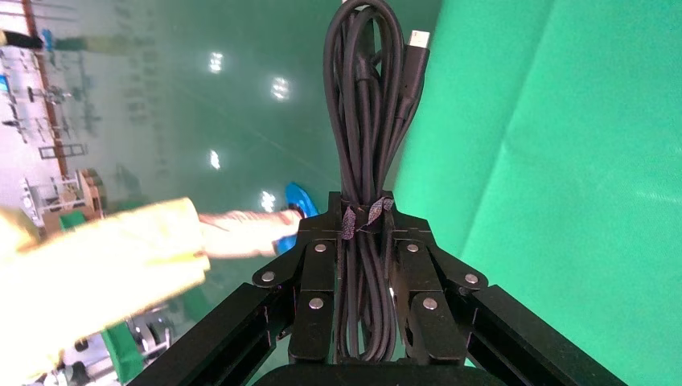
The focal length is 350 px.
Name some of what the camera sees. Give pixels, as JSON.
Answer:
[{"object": "cable", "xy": [367, 121]}]

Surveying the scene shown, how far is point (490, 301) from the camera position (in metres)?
0.10

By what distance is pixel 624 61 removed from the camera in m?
0.28

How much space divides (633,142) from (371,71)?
28.0 cm

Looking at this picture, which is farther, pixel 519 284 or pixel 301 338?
pixel 519 284

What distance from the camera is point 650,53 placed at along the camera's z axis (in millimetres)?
271

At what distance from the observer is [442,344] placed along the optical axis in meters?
0.08

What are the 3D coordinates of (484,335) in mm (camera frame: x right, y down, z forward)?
(40, 39, 98)

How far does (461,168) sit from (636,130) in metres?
0.16

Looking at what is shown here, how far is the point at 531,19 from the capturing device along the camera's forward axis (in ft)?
1.04

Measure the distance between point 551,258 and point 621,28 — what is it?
216mm

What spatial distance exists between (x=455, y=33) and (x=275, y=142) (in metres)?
0.37

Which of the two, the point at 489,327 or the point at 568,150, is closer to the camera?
the point at 489,327

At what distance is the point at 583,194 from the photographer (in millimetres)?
327

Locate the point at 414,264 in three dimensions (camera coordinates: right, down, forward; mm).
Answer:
(23, 22, 113)

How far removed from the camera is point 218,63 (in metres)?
0.70

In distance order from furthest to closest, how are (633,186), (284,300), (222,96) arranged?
(222,96) > (633,186) > (284,300)

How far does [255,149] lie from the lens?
0.69m
